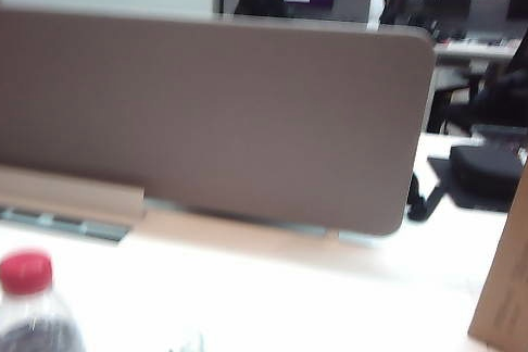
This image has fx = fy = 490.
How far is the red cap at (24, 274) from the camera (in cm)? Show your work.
Actual size ~ 2.7 cm
Edge pixels: (24, 251), (24, 294)
Apparent size = 294 - 251 = 43 px
Depth = focal length * actual size / apparent size = 490 * 2.7 / 43 = 30.8 cm
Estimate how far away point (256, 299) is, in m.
0.66
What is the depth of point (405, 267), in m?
0.75
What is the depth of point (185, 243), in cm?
78.9
